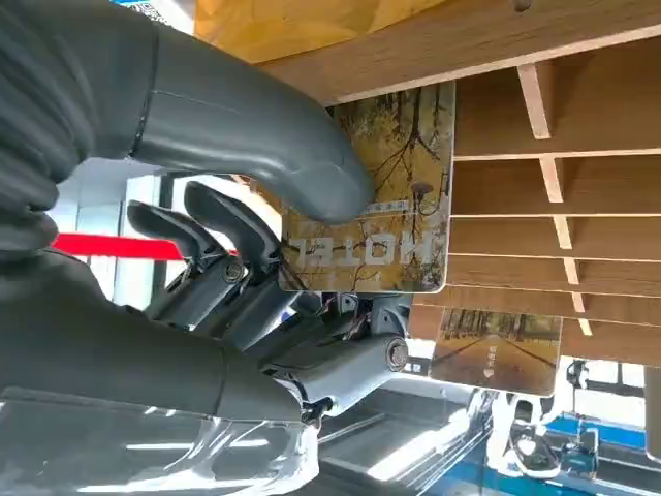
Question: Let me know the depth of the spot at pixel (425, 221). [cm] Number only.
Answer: 10.2

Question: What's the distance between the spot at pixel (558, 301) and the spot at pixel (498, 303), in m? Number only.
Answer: 0.024

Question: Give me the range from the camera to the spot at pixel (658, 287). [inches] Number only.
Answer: 5.3

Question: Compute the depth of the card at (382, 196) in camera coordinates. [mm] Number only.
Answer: 112

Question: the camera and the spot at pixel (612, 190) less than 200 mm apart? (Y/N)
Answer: Y

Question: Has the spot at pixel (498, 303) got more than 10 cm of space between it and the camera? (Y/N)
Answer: Y

